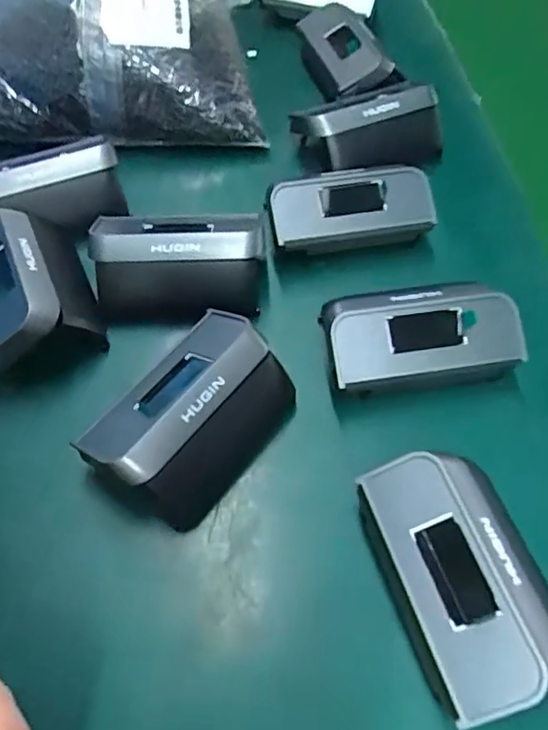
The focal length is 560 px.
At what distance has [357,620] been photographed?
0.18m

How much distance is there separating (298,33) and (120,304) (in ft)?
0.77

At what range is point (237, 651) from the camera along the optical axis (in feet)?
0.59

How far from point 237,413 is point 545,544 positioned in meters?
0.12

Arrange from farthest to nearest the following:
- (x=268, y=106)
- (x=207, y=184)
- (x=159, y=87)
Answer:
(x=268, y=106) > (x=207, y=184) > (x=159, y=87)

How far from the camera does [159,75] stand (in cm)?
29.2

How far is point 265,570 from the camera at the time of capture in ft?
0.62

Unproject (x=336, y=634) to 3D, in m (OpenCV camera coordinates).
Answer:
(0.020, 0.086, 0.180)

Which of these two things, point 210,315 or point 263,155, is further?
point 263,155

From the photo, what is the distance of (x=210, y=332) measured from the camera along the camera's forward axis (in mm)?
218

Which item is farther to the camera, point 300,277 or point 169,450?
point 300,277

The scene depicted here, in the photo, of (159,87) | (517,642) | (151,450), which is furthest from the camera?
(159,87)

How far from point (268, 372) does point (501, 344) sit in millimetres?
90

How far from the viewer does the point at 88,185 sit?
267 millimetres

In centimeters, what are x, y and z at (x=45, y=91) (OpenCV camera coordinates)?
(-11.8, -14.1, 29.0)

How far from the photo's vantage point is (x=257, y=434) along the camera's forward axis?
0.709ft

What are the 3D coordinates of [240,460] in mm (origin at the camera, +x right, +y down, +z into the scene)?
(-12, 36, 212)

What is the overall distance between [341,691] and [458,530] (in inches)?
2.45

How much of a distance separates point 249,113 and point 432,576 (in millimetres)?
245

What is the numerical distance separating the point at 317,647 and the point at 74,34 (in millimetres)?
302

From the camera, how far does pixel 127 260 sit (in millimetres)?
235

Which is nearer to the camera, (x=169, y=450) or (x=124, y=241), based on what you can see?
(x=169, y=450)

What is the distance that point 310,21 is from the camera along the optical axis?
0.35 meters
